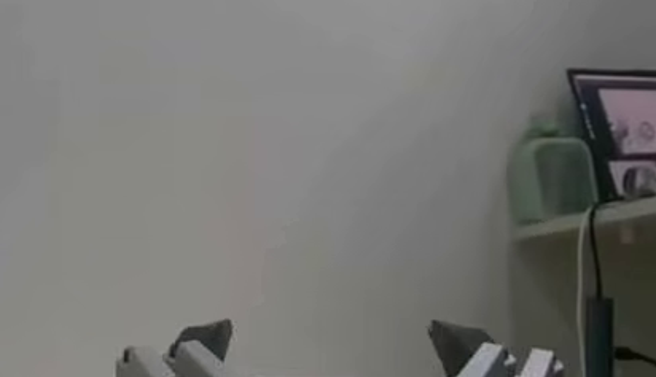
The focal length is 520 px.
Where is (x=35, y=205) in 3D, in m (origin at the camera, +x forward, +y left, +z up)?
(0.644, 0.371, -0.022)

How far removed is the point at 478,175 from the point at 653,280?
1.200 feet

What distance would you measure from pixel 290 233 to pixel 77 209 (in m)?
0.28

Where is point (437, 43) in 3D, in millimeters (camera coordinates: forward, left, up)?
(869, -177, 236)

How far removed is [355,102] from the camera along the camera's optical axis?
2.643 feet

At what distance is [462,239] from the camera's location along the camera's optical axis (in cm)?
82.0

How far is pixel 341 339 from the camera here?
733mm

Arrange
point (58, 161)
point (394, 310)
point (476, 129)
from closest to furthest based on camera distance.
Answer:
point (58, 161) → point (394, 310) → point (476, 129)

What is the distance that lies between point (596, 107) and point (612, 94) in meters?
0.05

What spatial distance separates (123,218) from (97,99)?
16.5 centimetres

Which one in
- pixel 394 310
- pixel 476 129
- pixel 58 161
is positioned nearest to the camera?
pixel 58 161

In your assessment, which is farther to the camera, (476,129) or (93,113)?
(476,129)

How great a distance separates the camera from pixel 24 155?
651 mm

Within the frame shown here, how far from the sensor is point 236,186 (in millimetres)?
727

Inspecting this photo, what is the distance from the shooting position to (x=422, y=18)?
2.850 ft

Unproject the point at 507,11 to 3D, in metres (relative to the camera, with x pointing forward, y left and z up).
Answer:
(0.924, -0.309, 0.305)

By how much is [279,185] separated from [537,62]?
1.689 feet

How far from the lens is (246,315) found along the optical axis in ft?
2.29

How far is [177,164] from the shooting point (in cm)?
70.7

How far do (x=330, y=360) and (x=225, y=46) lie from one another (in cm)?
47.2

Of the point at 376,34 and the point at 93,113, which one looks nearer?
the point at 93,113

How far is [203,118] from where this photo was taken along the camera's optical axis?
72.9 centimetres

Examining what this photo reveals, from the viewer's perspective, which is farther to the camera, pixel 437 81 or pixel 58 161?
pixel 437 81
